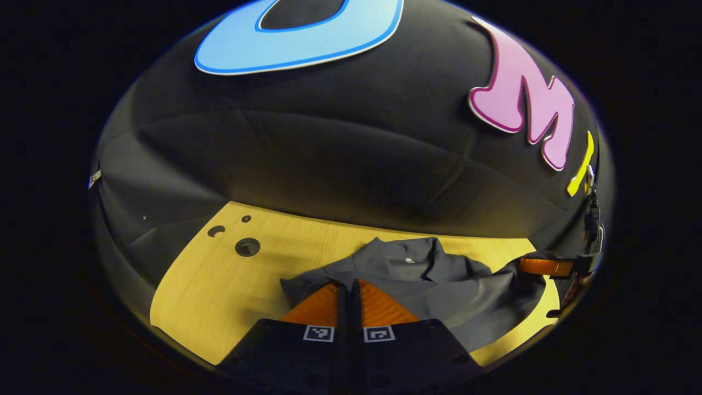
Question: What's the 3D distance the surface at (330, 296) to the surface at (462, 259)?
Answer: 35.2cm

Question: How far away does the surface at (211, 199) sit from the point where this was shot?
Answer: 35.9cm

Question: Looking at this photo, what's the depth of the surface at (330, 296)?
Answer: 10.6cm

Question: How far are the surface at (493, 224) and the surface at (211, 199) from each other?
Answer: 73.6cm

